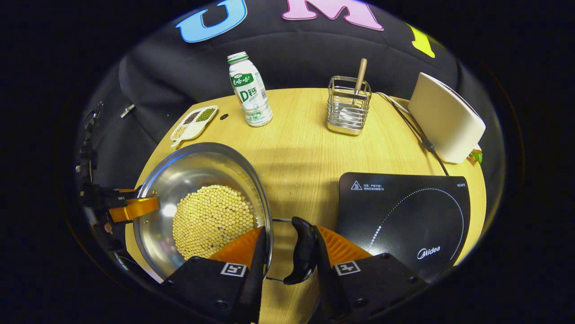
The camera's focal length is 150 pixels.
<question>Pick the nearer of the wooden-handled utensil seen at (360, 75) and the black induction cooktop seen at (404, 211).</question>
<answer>the black induction cooktop</answer>
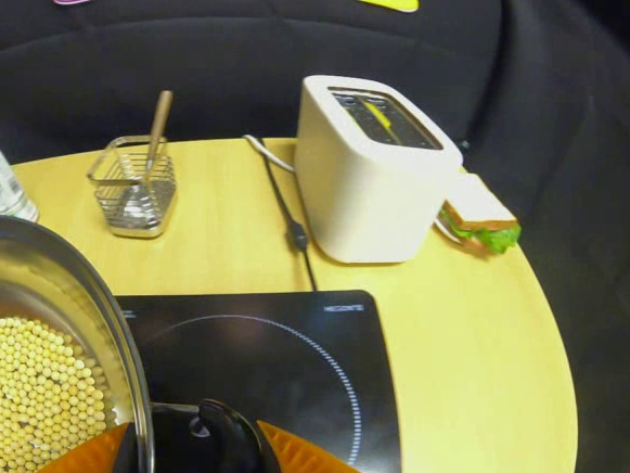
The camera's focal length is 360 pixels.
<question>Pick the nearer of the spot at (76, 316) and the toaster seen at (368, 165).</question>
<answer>the spot at (76, 316)</answer>
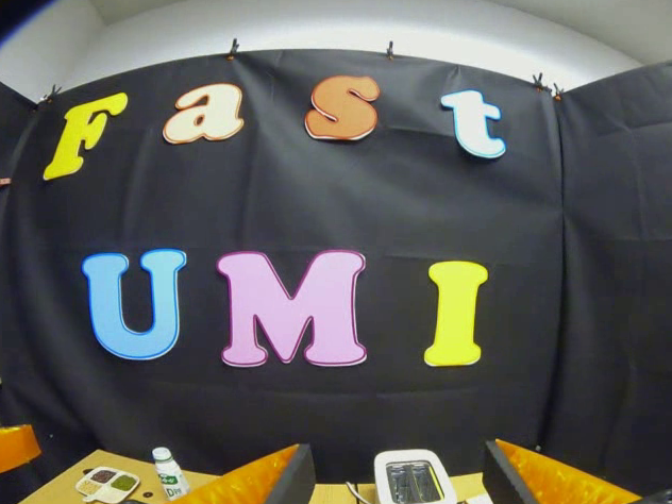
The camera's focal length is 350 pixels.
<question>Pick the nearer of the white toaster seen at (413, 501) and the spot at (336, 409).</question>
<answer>the white toaster seen at (413, 501)</answer>
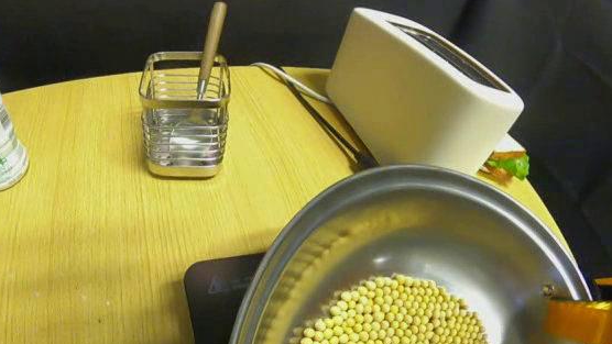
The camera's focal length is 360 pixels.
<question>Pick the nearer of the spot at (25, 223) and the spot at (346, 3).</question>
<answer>the spot at (25, 223)</answer>
